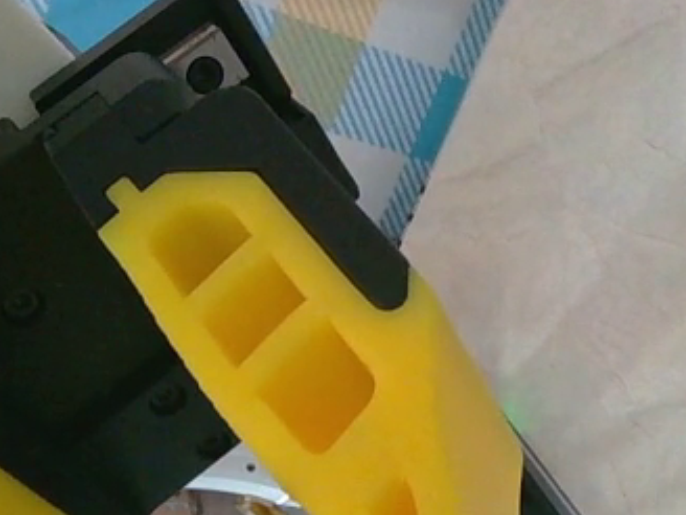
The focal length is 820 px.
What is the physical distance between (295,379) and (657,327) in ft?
1.443

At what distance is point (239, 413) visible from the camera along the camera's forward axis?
86 millimetres

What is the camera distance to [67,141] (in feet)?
0.364

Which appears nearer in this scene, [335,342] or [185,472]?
[335,342]

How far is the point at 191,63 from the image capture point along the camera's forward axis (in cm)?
13.6

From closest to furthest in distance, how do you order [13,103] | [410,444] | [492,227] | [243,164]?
[410,444]
[243,164]
[13,103]
[492,227]

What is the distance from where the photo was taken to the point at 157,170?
10.5 centimetres

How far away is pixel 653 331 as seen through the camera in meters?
0.484

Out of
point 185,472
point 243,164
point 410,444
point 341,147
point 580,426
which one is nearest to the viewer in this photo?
point 410,444

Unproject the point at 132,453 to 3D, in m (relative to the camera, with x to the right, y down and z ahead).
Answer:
(-0.038, 0.035, 0.146)

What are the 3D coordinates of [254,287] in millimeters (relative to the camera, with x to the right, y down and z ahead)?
(-10, 4, 95)

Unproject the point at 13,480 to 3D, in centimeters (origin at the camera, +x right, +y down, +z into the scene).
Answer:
(-4.7, 3.2, 11.6)

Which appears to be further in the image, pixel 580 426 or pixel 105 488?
pixel 580 426

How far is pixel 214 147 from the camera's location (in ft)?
0.345

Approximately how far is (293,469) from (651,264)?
0.459m

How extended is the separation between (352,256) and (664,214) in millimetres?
450

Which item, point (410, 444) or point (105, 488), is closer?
point (410, 444)

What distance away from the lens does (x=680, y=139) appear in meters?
0.499

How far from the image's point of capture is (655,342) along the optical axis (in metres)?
0.482

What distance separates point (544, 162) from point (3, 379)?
531mm

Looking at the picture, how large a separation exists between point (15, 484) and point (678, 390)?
16.52 inches

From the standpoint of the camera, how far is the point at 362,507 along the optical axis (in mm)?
77

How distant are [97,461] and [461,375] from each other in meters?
0.083
